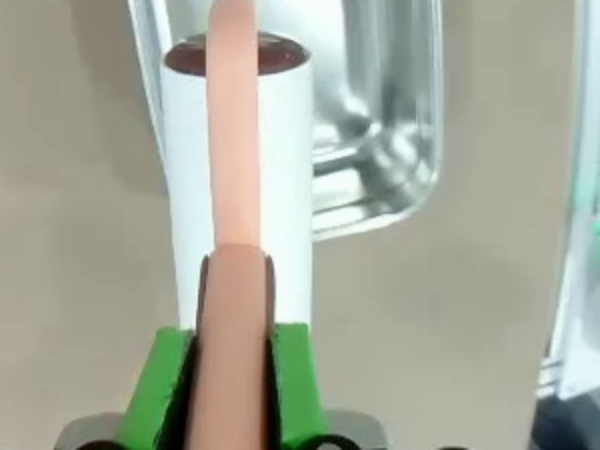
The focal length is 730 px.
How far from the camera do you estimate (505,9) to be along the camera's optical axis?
364mm

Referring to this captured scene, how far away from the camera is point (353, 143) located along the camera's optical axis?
373mm

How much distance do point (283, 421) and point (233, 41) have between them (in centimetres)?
8.9

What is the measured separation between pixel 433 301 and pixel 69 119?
25.1 centimetres

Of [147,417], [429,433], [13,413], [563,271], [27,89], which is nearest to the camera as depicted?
[147,417]

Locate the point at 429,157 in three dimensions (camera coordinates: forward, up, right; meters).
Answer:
(0.334, 0.031, 0.060)

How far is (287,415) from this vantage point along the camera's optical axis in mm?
116

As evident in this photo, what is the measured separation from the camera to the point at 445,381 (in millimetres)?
499

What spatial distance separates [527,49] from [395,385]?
238 mm

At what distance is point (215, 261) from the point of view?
0.535 ft

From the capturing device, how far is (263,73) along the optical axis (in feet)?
0.60

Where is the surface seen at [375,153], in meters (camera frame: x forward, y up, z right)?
(0.367, 0.036, 0.038)

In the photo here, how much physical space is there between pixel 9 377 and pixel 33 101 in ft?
0.57

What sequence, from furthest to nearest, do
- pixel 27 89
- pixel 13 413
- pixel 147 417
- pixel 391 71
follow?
pixel 13 413, pixel 391 71, pixel 27 89, pixel 147 417

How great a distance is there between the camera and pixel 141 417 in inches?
4.52

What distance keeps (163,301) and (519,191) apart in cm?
22.0

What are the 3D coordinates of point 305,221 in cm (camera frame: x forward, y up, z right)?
(20.6, 0.1, 0.1)

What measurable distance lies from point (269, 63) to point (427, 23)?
0.14 metres

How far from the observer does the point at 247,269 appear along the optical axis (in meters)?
0.16

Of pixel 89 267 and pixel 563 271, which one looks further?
pixel 563 271

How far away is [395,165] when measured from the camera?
1.172 feet

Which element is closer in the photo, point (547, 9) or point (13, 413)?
point (547, 9)

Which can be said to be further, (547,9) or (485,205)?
(485,205)
